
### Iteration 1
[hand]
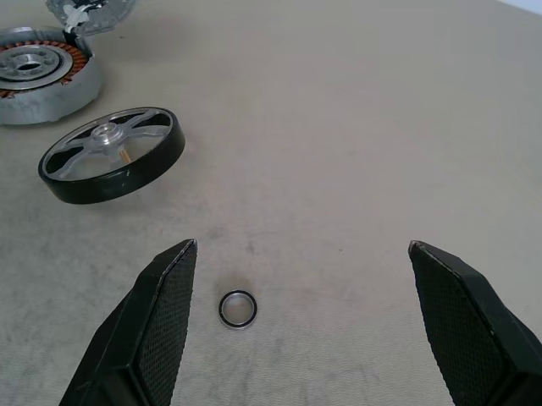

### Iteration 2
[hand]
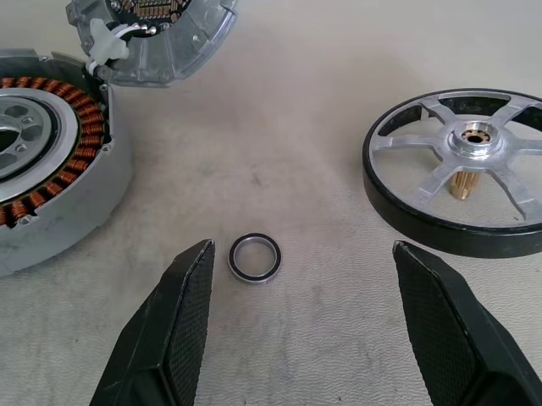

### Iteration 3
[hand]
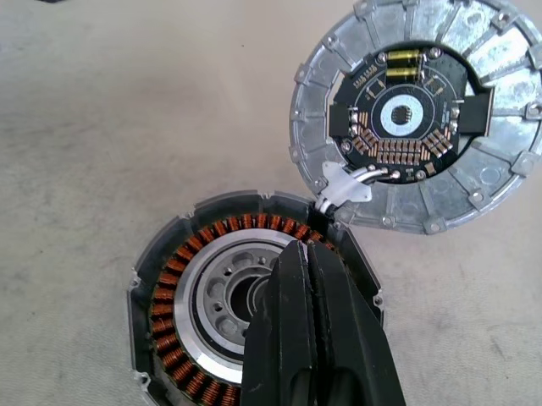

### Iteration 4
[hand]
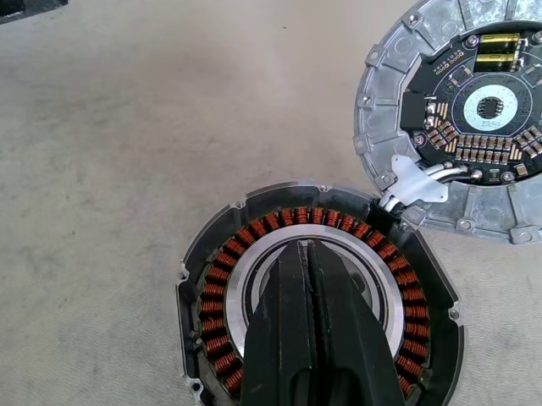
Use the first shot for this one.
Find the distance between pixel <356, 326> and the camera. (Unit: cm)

15.5 cm.

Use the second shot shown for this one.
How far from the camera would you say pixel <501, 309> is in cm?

11.4 cm.

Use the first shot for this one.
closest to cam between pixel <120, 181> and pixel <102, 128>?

Pixel <120, 181>.

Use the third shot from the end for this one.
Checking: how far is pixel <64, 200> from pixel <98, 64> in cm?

5.6 cm.

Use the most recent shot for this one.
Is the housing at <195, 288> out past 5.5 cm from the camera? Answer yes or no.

Yes.

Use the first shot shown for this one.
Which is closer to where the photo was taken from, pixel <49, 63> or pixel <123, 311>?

Pixel <123, 311>.

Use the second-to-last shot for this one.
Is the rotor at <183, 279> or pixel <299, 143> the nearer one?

The rotor at <183, 279>.

